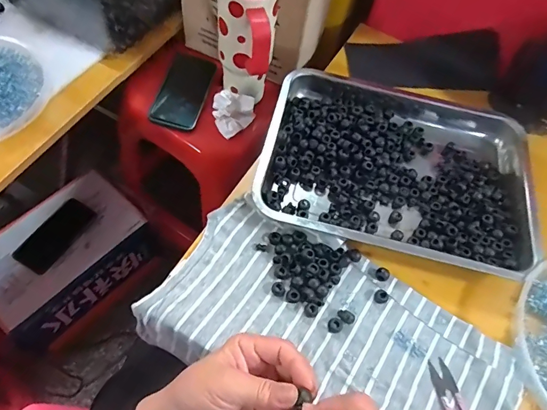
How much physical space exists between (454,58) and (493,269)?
38.4 cm

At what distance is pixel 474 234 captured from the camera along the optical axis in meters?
0.501

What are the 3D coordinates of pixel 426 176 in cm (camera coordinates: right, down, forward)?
(20.8, -3.9, 54.9)

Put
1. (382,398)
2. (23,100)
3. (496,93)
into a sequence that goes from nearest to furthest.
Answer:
(382,398), (23,100), (496,93)

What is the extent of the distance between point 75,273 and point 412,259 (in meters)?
0.634

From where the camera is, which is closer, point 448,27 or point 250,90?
point 250,90

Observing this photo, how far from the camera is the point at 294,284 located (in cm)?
45.3

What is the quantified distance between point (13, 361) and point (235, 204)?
25.61 inches

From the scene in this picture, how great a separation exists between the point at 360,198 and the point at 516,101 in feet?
1.011

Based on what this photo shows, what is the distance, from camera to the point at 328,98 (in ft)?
1.978

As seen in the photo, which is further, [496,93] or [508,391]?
[496,93]

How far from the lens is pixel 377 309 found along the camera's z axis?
456mm

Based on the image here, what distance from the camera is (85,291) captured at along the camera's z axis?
82.1cm

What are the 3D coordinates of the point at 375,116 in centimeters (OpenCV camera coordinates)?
(14.7, -12.8, 58.4)

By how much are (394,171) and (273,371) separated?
323 millimetres

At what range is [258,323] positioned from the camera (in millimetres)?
435

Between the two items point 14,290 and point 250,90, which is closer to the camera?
point 250,90

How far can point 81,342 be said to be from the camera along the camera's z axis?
87.5 centimetres

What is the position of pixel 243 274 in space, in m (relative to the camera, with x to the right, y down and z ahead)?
(-0.035, 0.080, 0.459)

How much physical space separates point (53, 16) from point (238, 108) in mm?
345

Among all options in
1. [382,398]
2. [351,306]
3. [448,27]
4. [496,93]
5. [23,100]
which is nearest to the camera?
[382,398]

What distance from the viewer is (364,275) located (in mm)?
473

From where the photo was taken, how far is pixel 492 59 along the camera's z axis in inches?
25.70
